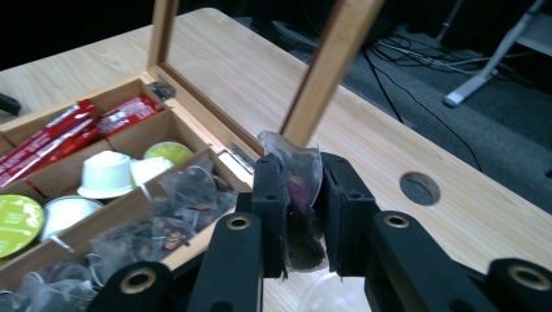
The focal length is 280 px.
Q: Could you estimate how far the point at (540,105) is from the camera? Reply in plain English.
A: About 1.536m.
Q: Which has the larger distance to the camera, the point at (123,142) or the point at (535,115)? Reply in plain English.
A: The point at (535,115) is the more distant one.
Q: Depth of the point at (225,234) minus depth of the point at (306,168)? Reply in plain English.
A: My estimate is -0.030m.
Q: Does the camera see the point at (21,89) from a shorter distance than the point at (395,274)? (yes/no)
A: No
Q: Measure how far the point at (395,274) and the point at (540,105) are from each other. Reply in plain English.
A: Looks like 2.074m.
